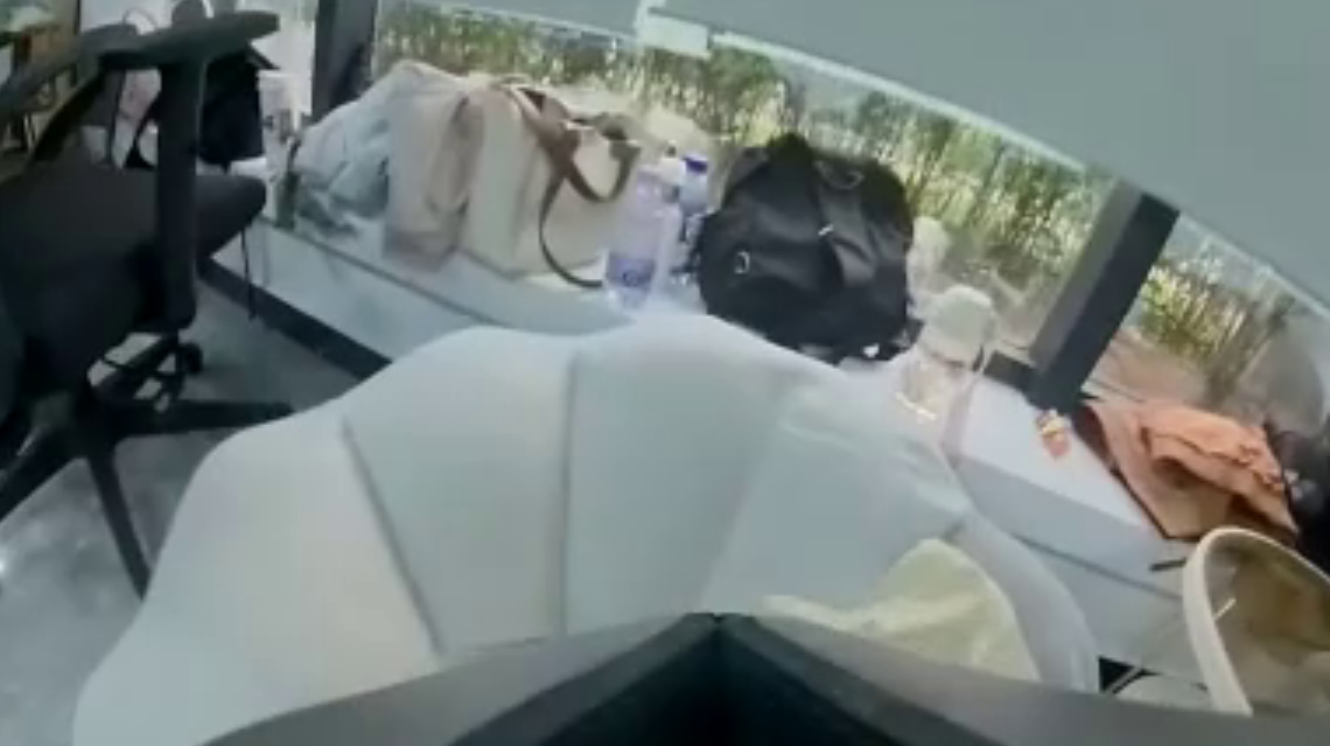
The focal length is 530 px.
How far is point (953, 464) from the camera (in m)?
0.66
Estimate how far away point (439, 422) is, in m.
0.48
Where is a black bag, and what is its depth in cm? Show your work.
Pixel: (799, 246)
Edge pixels: (710, 214), (909, 280)
Size in the image = √((909 − 710)² + (280 − 214)²) = 210 px
Actual size ≈ 31.5 cm
Distance from the camera = focal length × actual size ÷ size in the image = 530 × 31.5 ÷ 210 = 79.5 cm
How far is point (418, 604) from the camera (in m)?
0.44
